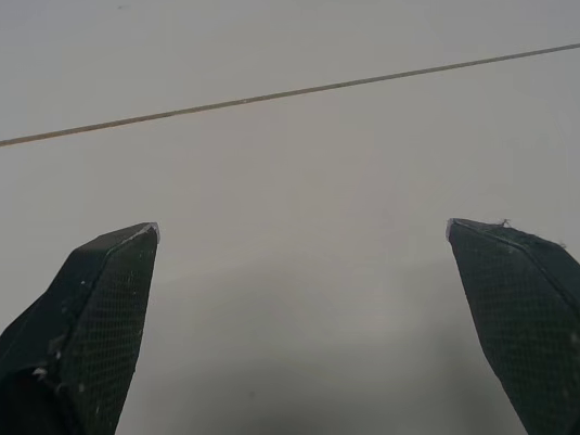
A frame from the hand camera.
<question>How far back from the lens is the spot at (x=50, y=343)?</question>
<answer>0.057 meters</answer>
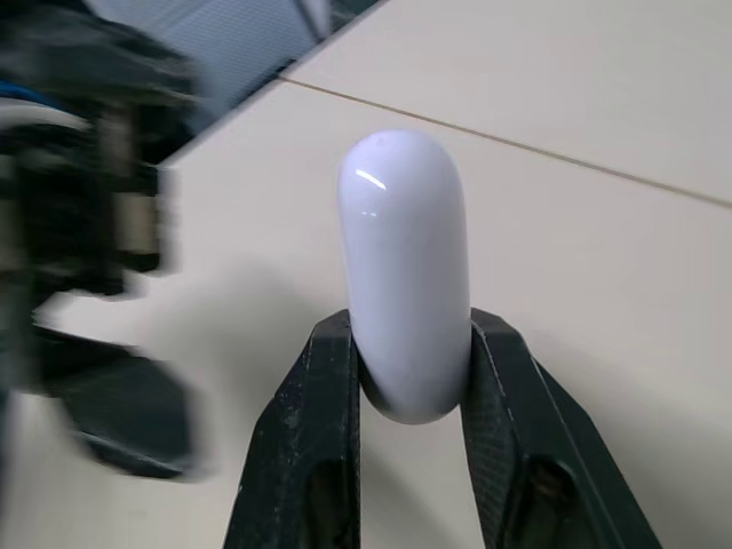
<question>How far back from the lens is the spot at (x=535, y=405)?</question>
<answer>0.063 meters</answer>
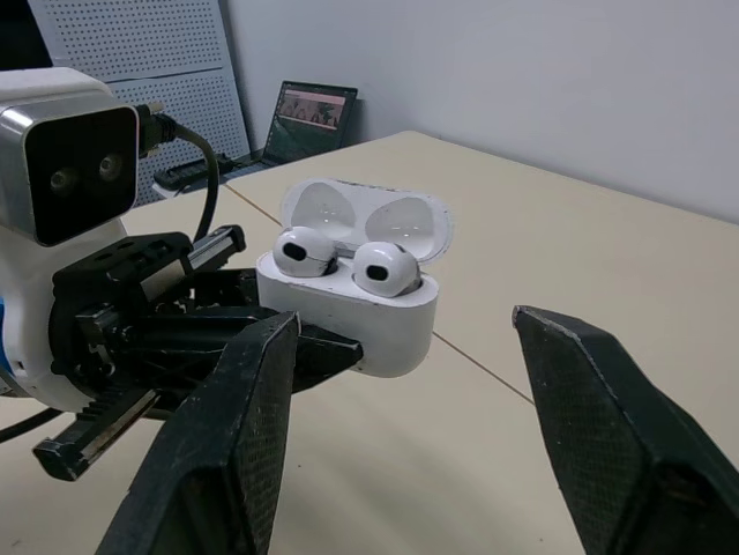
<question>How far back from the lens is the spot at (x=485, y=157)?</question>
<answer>0.740 meters</answer>
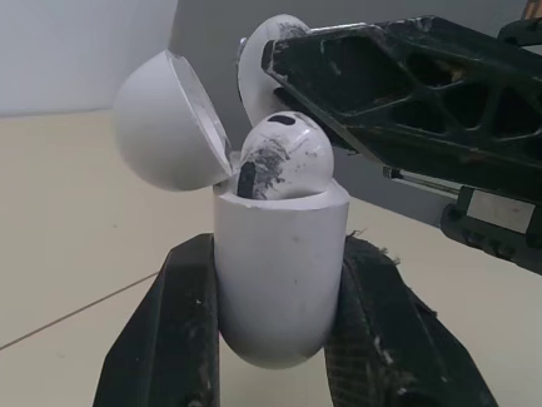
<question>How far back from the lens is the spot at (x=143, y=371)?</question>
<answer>0.060 meters</answer>
